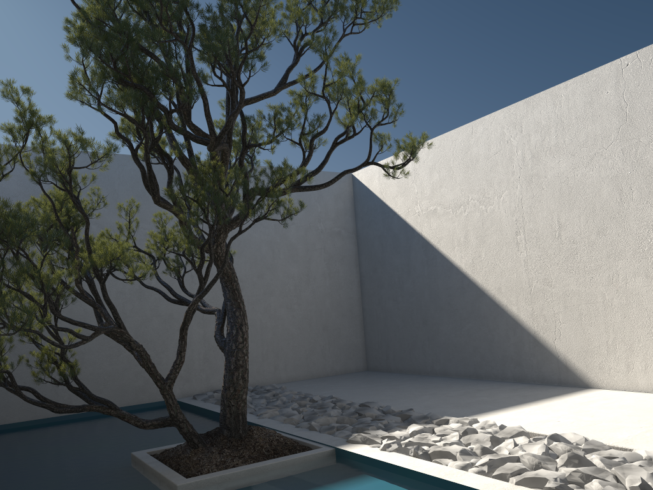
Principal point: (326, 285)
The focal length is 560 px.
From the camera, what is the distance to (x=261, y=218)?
3.00m

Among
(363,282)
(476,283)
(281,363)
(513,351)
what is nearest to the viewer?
(513,351)

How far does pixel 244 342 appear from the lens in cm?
360

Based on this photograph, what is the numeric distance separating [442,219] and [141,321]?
356 centimetres

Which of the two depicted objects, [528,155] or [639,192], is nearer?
[639,192]

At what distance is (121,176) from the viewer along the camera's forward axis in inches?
245

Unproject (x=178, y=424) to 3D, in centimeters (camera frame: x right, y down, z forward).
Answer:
(-88, 83, 338)

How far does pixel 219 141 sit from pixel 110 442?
2.77m

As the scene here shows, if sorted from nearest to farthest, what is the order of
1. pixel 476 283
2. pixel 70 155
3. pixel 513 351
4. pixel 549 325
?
pixel 70 155, pixel 549 325, pixel 513 351, pixel 476 283

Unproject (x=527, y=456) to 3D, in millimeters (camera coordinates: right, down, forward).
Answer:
(1017, 862, 2852)

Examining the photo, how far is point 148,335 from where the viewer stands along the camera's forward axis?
6.24m

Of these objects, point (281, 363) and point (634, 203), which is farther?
point (281, 363)

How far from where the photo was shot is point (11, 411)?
18.0 feet

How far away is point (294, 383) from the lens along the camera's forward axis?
6.91 m

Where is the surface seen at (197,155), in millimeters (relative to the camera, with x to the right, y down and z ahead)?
(-714, -722, 3118)

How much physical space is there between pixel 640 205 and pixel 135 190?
4996mm

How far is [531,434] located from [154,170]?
488 centimetres

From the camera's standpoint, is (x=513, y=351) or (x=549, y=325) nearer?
(x=549, y=325)

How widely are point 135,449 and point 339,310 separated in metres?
3.93

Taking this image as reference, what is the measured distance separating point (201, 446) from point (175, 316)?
10.4ft

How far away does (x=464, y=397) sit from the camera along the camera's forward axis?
198 inches

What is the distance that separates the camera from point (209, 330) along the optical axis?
260 inches

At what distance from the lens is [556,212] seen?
521 cm
